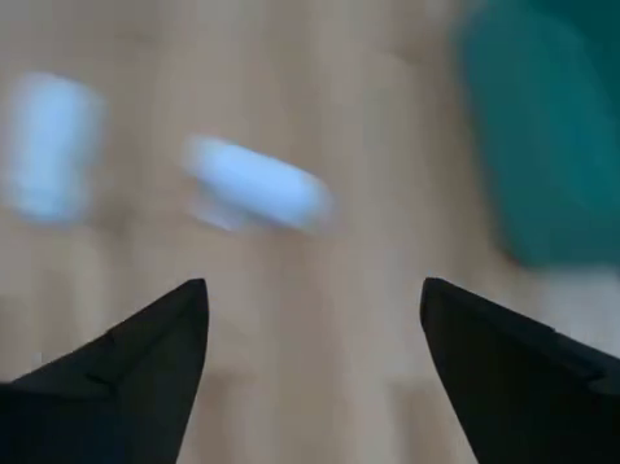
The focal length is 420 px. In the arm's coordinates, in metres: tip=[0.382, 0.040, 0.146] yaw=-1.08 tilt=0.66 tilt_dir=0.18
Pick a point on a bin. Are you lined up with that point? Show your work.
Bin: pixel (579, 143)
Where the gripper would land, going straight down: (237, 326)
Error right in the image ≈ 0.307 m
Error up in the image ≈ 0.167 m
Image right, in the arm's axes = (cos(yaw), sin(yaw)) = (cos(-1.08), sin(-1.08)) = (0.471, -0.882)
Image up, in the arm's axes = (-sin(yaw), cos(yaw)) = (0.882, 0.471)
Move = error right * image right + error up * image up = 0.307 * (0.471, -0.882) + 0.167 * (0.882, 0.471) = (0.292, -0.192) m
Goal = tip + move = (0.382, 0.040) + (0.292, -0.192) = (0.674, -0.152) m
Length of the move = sqrt(0.292^2 + (-0.192)^2) = 0.349 m
Lined up (within 0.02 m)? 0.349 >= 0.02, so no
